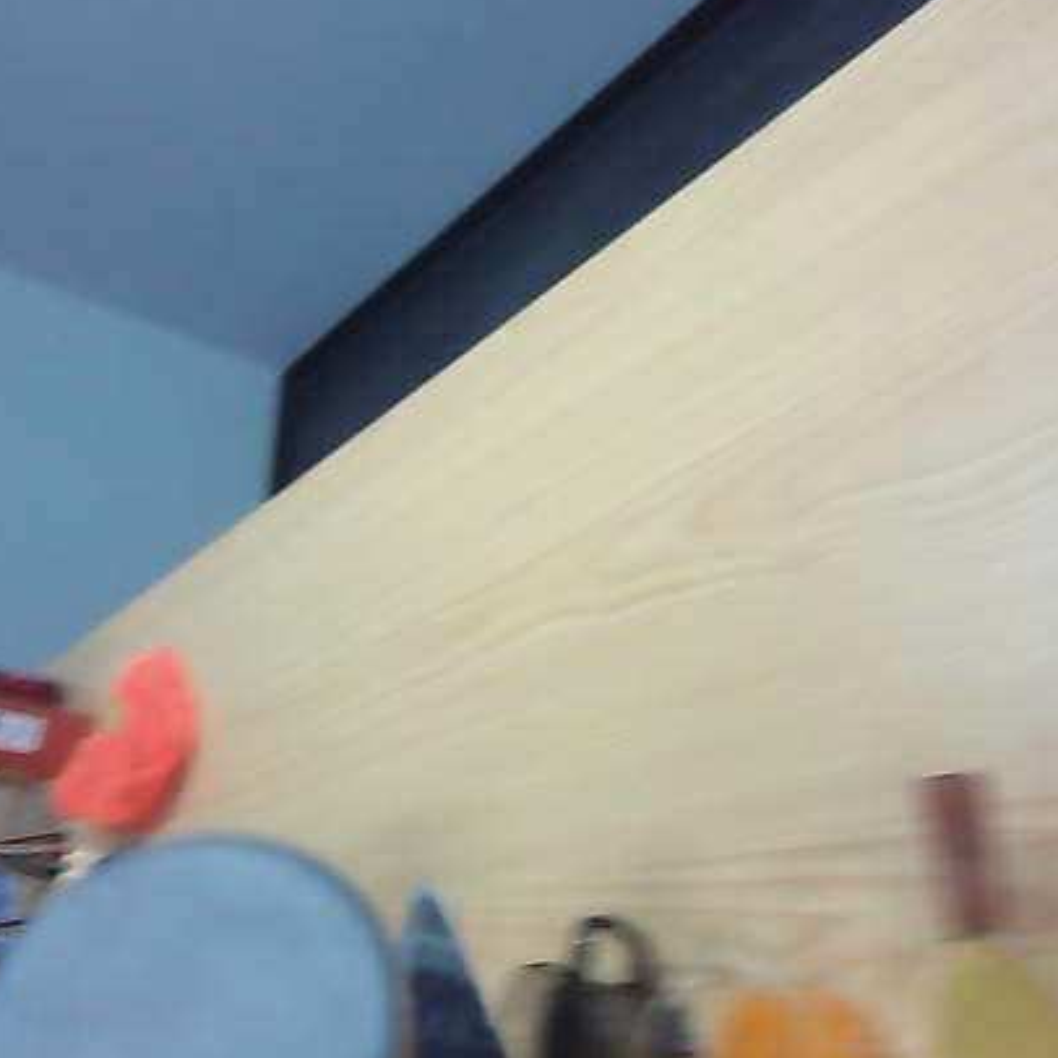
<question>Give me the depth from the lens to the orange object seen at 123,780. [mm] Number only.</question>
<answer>929</answer>
